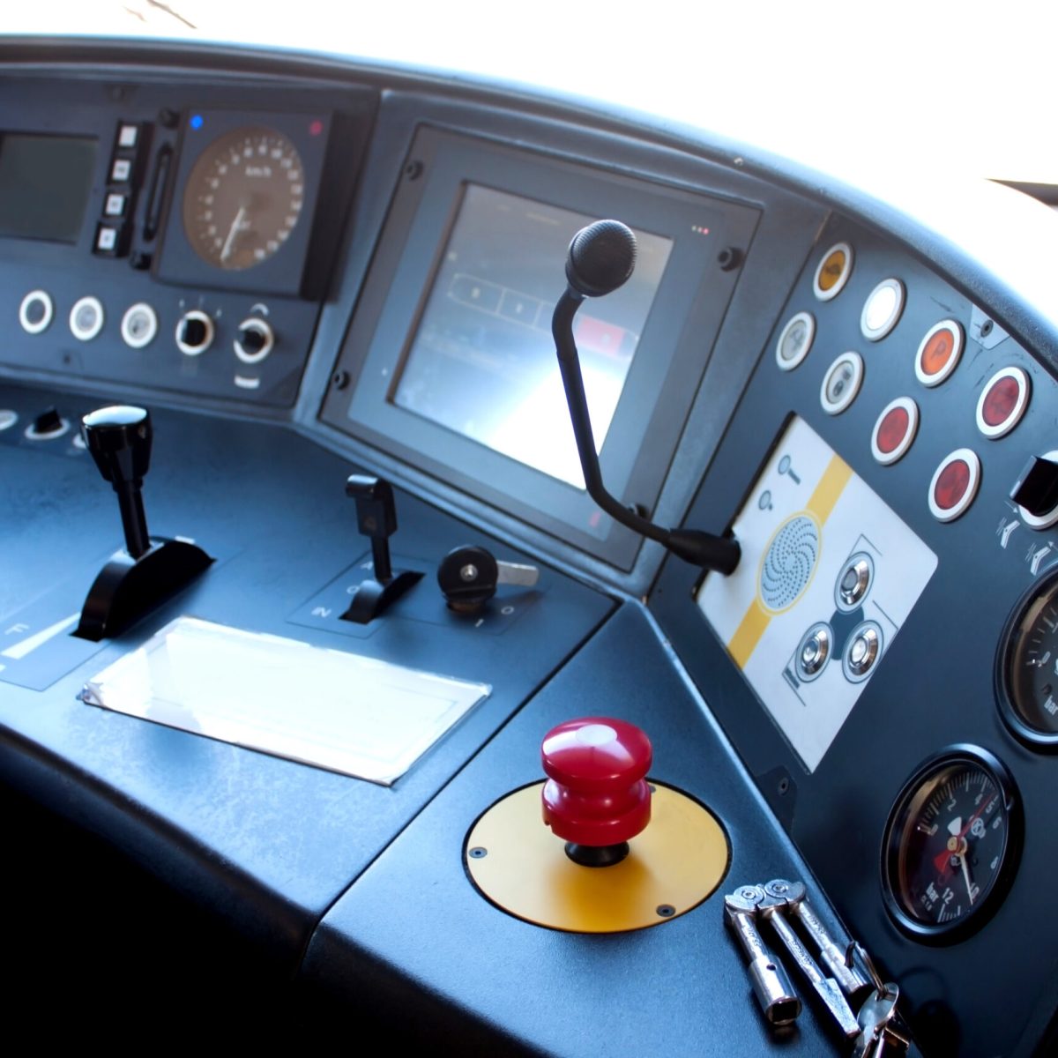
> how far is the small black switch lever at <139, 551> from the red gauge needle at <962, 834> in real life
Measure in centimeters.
approx. 67.2 centimeters
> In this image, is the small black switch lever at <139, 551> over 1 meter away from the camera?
yes
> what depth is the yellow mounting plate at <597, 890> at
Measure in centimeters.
approx. 97.3 centimeters
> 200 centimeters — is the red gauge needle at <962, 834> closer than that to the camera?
yes
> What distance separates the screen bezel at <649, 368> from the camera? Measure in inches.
approx. 52.0 inches
